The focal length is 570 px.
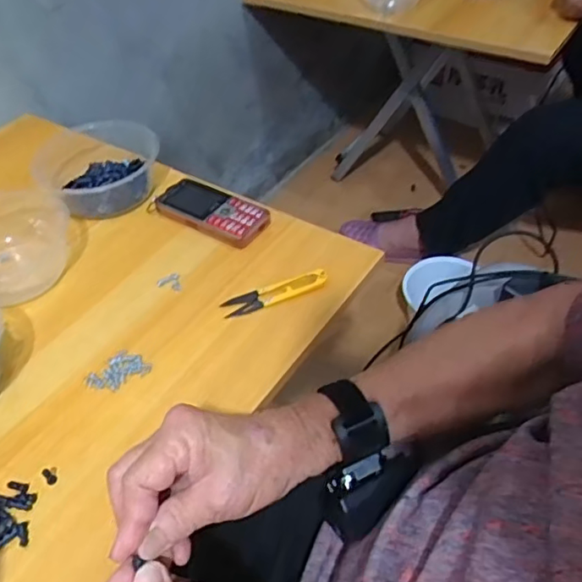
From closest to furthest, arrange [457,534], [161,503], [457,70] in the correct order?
[457,534]
[161,503]
[457,70]

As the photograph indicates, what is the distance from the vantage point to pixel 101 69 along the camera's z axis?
96.1 centimetres

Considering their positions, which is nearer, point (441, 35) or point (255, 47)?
point (441, 35)

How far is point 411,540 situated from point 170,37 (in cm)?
98.7

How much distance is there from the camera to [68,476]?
1.427ft

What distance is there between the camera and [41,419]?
47.0cm

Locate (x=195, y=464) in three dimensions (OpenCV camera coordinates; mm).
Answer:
(-58, 105, 340)

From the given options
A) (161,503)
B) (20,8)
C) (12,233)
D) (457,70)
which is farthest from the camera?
(457,70)

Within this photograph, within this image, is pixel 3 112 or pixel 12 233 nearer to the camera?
pixel 12 233

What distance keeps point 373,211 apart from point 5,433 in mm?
1143

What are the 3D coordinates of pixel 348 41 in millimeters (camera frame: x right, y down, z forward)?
(136, -587, 1353)

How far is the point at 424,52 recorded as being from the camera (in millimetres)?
1176

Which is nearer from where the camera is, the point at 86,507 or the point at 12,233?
the point at 86,507

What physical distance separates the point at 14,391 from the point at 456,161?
138.1 cm

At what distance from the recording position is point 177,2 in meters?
1.05

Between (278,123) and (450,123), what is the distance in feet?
1.84

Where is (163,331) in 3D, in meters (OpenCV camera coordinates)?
(-0.121, 0.038, 0.534)

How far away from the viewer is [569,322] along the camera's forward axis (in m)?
0.38

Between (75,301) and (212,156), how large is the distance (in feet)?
2.49

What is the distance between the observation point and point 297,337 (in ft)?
1.72

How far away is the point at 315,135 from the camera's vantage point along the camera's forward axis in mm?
1527

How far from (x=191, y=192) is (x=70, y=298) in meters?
0.19

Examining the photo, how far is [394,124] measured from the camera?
5.145 ft
